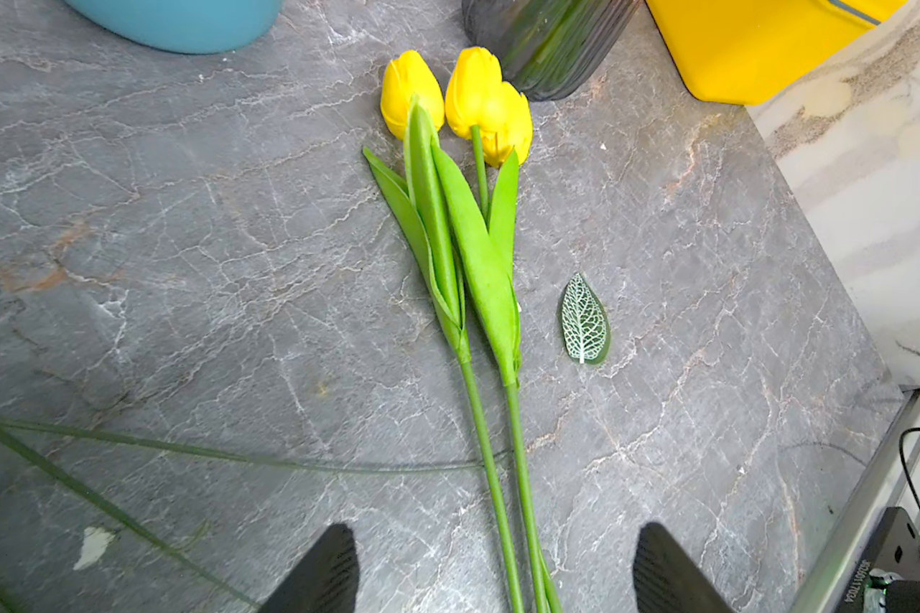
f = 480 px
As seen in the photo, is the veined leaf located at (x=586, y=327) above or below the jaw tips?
In the photo, the veined leaf located at (x=586, y=327) is above the jaw tips.
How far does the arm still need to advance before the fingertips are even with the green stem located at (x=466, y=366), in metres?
Around 0.124 m to go.
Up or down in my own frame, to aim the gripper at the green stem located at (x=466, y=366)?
It's down.
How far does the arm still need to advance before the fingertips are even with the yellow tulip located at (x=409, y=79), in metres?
Around 0.199 m to go.
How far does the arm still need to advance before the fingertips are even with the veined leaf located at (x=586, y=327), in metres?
Around 0.181 m to go.
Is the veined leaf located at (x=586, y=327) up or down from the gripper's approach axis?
Move the gripper down.
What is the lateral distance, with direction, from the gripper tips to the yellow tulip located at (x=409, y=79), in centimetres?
Just about 4.1 cm left.
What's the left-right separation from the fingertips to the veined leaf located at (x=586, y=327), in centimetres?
That's 5.8 cm right.
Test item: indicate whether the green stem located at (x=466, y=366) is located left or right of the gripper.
Left.
